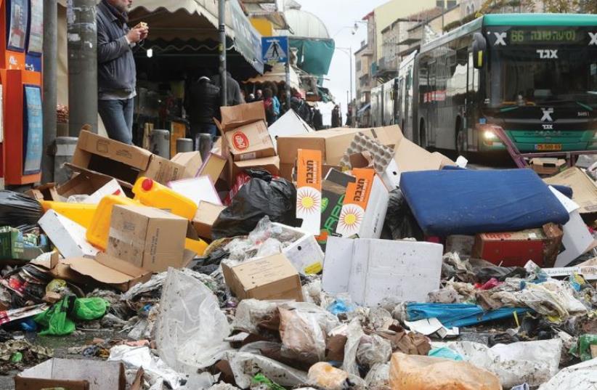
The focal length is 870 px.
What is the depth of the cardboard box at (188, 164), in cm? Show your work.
Edges: (170, 160), (202, 160)
Actual size: about 31.5 cm
Size in pixels = 202 - 170 = 32 px
Distance from the camera = focal length * actual size / size in pixels = 870 * 31.5 / 32 = 856.4 cm
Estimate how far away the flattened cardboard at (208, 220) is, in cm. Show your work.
Edges: (212, 203), (199, 236)
Actual size: about 28.9 cm
Size in pixels = sqrt((212 - 199)^2 + (236 - 203)^2) = 35 px
Distance from the camera = focal length * actual size / size in pixels = 870 * 28.9 / 35 = 718.4 cm
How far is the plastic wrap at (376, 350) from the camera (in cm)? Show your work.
Edges: (356, 350), (391, 350)
Actual size: about 15.7 cm
Size in pixels = 391 - 356 = 35 px
Distance from the camera = focal length * actual size / size in pixels = 870 * 15.7 / 35 = 390.3 cm
